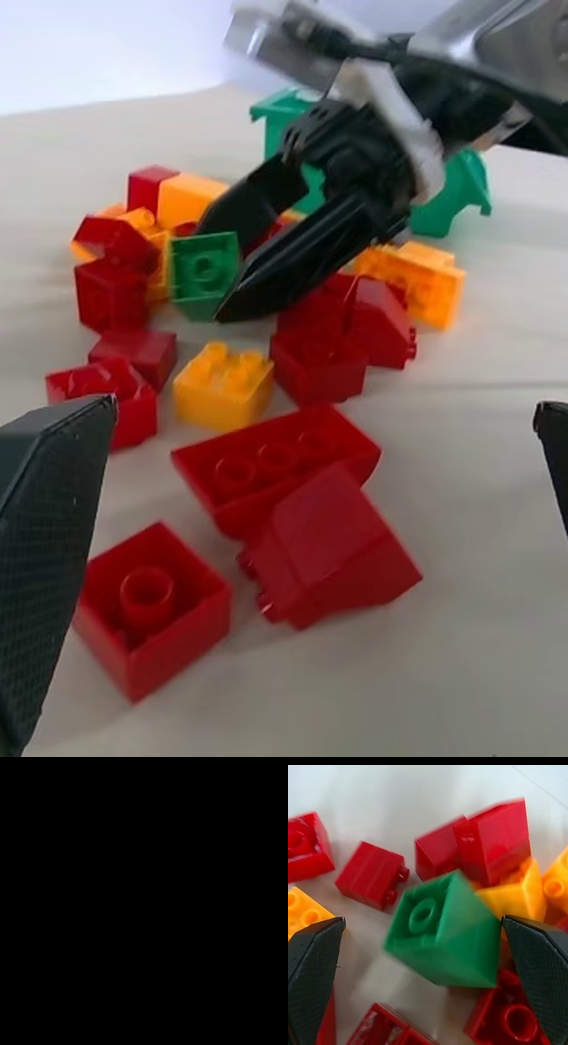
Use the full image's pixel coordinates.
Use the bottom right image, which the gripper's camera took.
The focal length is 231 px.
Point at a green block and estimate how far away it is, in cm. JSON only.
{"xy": [442, 928], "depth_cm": 7.8}
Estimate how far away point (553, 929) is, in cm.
7.4
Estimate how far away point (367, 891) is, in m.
0.123
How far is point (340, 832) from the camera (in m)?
0.157
